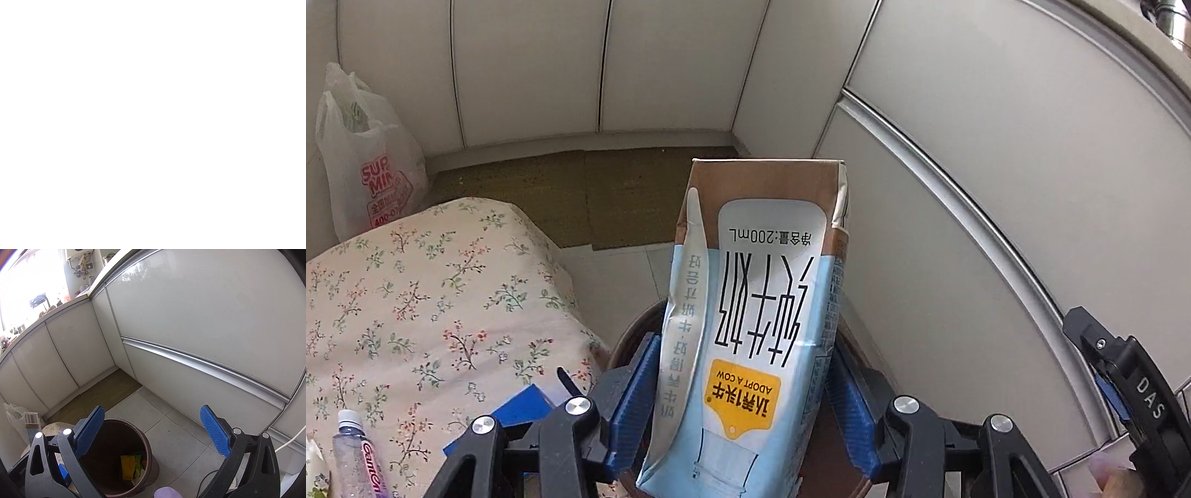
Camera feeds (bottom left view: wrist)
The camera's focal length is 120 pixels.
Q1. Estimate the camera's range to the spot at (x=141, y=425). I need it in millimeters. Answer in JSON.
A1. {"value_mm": 622}

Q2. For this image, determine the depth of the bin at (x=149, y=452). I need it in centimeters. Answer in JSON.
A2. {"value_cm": 24.1}

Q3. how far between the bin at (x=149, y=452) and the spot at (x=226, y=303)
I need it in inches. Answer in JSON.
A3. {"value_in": 14.0}

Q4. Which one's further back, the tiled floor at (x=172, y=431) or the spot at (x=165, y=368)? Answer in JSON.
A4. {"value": "tiled floor at (x=172, y=431)"}

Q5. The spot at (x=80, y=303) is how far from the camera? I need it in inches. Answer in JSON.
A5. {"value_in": 26.1}

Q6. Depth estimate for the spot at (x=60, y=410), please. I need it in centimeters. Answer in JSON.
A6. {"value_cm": 82.9}

